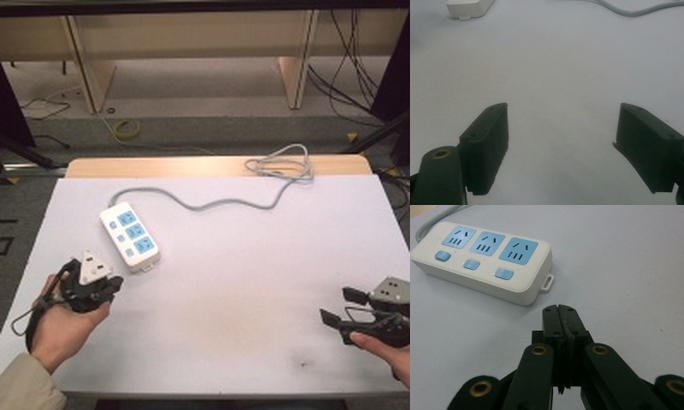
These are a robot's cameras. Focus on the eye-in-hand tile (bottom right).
For a 4.8 centimeters opening, is the strip seen at (x=485, y=256) narrow enough? Write 1 for yes and 0 for no. -> 0
How far off is the strip seen at (x=485, y=256) from whoever took this picture? Report lengths in centimeters. -> ~20.3 centimeters
